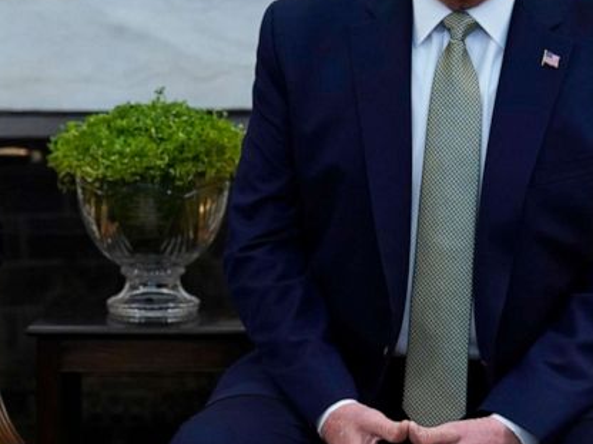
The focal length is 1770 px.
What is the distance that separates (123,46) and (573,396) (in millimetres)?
2249

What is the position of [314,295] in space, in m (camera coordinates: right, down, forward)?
(0.02, 0.09, 2.26)

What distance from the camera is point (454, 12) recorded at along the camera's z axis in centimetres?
227

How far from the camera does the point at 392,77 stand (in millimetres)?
2246

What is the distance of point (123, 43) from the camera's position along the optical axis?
13.5 ft

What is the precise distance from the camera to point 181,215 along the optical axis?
8.83 ft

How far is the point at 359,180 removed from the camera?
7.31 feet

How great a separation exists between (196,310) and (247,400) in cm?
57

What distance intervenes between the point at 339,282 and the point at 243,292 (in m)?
0.12

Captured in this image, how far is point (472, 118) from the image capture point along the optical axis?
220 cm

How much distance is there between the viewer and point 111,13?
13.5ft

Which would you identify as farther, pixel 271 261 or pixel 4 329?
pixel 4 329

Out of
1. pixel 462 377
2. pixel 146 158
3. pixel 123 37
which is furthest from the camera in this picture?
pixel 123 37

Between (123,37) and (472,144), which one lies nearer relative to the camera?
(472,144)

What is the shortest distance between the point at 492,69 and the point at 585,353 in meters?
0.38

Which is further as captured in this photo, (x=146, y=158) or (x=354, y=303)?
(x=146, y=158)

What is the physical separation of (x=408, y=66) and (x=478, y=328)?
0.34 metres

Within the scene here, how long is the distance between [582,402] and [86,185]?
927mm

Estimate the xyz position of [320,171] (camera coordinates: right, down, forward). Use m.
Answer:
(0.03, -0.06, 2.25)

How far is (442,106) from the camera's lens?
2.21 meters

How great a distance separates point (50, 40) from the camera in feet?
13.5

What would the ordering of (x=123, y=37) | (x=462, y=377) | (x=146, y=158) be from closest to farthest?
1. (x=462, y=377)
2. (x=146, y=158)
3. (x=123, y=37)

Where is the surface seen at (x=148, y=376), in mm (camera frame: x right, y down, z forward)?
(-346, 363, 4153)
